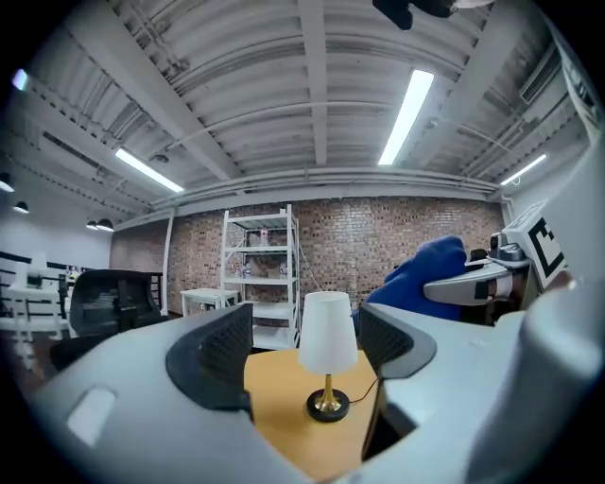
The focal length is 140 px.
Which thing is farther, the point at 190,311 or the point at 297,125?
the point at 190,311

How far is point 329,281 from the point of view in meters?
2.201

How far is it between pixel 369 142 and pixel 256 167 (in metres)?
1.939

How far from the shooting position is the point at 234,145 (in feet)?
5.929

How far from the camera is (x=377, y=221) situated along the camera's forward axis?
7.503 feet

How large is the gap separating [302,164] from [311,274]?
1.901 metres

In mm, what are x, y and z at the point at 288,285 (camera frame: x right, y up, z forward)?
(-192, -577, 1650)

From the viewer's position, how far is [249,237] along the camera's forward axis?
2473 mm

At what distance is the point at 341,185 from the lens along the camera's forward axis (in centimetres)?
242.3

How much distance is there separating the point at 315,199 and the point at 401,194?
160.5 centimetres

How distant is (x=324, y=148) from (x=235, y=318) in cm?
207.3

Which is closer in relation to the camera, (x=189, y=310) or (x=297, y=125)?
(x=297, y=125)

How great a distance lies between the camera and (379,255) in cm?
217.6

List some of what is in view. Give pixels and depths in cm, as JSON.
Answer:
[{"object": "lamp", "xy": [328, 330], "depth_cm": 28.1}]

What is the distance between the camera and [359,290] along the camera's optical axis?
210.6 cm

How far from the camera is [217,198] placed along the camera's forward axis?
267.8 cm

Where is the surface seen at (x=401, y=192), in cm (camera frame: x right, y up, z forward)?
(177.8, 84.2, 227.6)

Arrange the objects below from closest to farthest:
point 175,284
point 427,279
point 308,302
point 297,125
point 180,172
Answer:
point 427,279 < point 308,302 < point 297,125 < point 180,172 < point 175,284
